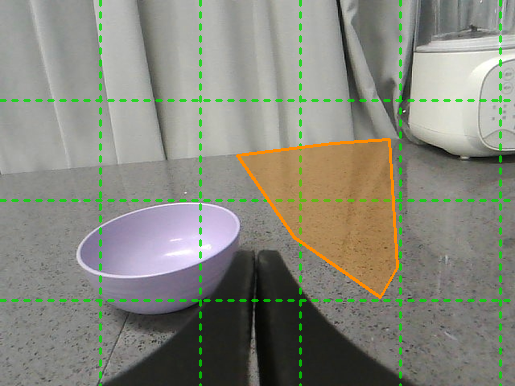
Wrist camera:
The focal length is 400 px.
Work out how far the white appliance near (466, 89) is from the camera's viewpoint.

Estimated at 58.2 centimetres.

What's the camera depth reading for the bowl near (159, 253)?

Estimated at 38.7 centimetres.

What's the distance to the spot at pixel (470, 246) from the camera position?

I'd estimate 39.2 centimetres.

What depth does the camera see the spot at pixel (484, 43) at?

58.4 centimetres or so.

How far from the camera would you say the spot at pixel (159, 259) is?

38.3 centimetres or so.

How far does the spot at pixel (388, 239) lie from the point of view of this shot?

Estimated at 41.9 centimetres.

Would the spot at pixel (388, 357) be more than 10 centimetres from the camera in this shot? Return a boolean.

true

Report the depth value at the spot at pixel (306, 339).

Somewhere near 7.3 centimetres.

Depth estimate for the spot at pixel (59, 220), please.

I'd say 54.6 centimetres.

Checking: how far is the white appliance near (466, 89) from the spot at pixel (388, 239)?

Roughly 30.2 centimetres.

